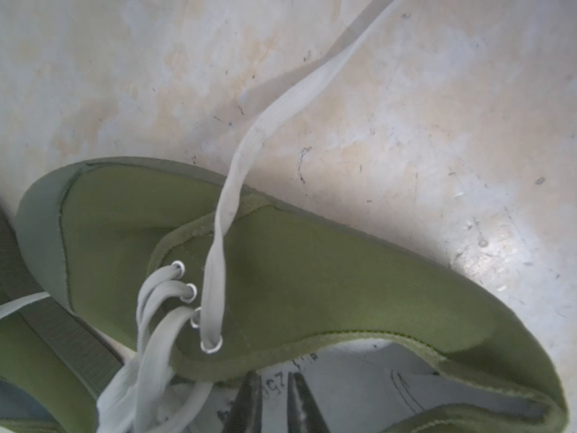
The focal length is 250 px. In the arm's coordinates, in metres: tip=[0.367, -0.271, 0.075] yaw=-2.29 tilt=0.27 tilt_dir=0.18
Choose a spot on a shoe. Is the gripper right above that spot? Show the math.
Shoe: pixel (26, 374)
Going straight down, the gripper lands at: (287, 296)
Error right in the image ≈ -0.166 m
Error up in the image ≈ -0.051 m
Image right, in the arm's axes = (cos(yaw), sin(yaw)) = (cos(-2.29), sin(-2.29)) = (-0.659, -0.752)
Image up, in the arm's axes = (-sin(yaw), cos(yaw)) = (0.752, -0.659)
Move = error right × image right + error up × image up = -0.166 × (-0.659, -0.752) + (-0.051) × (0.752, -0.659) = (0.071, 0.158) m
Goal = tip + move = (0.367, -0.271) + (0.071, 0.158) = (0.438, -0.113) m
Length of the move = √(0.071² + 0.158²) = 0.173 m
Lined up (within 0.02 m)? 0.173 ≥ 0.02, so no
